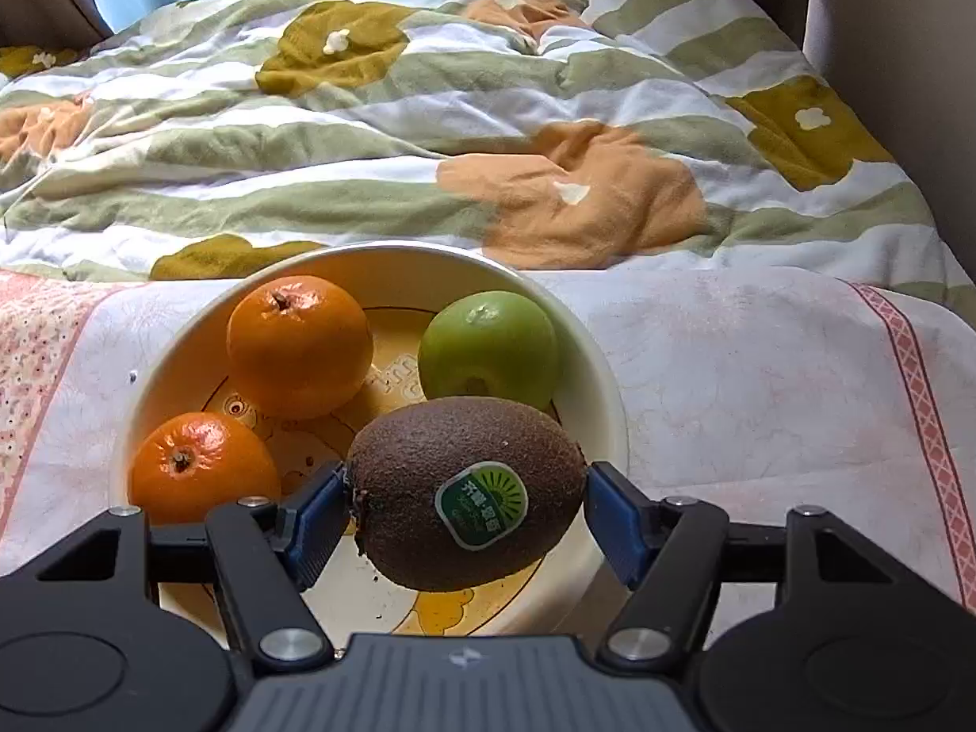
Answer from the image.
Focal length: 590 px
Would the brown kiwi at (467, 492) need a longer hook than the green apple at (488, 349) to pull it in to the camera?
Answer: no
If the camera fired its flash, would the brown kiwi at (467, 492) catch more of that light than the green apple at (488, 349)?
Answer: yes
